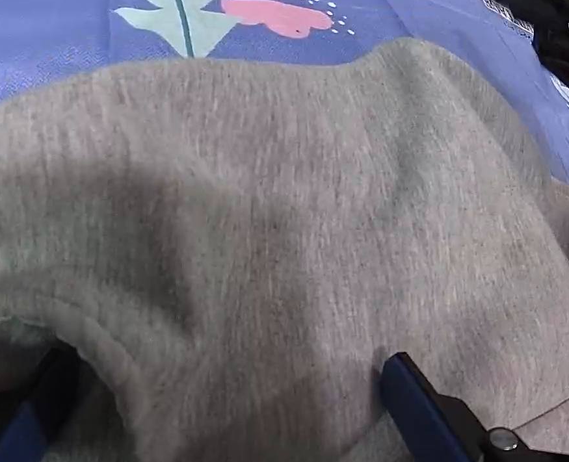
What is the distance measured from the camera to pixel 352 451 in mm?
109

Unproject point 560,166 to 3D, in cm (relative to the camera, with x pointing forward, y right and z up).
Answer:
(35.0, 29.7, 7.0)

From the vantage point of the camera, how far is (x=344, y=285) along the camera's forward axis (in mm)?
125

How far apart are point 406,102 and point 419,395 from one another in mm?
117

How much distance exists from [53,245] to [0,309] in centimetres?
2.0

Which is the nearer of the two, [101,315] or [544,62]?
[101,315]

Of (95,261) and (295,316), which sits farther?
(295,316)

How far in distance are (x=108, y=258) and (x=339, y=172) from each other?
0.274 ft

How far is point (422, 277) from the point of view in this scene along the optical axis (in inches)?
5.27

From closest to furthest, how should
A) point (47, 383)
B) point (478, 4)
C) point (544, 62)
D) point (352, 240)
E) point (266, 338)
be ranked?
point (47, 383) < point (266, 338) < point (352, 240) < point (544, 62) < point (478, 4)

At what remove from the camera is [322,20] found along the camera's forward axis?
11.03 inches

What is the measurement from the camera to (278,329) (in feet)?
0.37

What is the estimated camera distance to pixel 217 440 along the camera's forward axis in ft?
0.32

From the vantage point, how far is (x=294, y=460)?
0.10 m

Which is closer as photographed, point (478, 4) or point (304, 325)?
point (304, 325)

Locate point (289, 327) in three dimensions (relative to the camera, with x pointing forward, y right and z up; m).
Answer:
(0.115, 0.002, -0.028)

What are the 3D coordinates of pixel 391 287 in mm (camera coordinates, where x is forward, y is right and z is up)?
(130, 36, -18)

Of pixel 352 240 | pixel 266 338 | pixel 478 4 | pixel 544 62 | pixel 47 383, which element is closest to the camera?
pixel 47 383

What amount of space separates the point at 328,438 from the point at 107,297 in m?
0.07

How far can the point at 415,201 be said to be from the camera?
0.466 feet

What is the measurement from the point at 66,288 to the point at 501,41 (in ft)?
1.87

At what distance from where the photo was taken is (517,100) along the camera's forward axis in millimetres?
371

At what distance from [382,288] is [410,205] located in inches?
1.33
